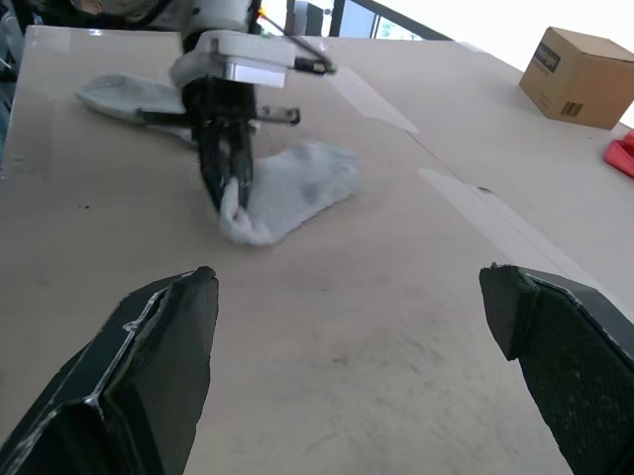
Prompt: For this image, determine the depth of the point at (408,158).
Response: 0.397 m

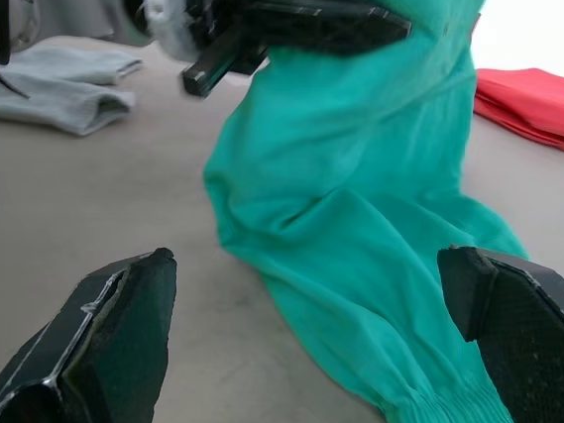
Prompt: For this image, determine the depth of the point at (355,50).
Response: 0.193 m

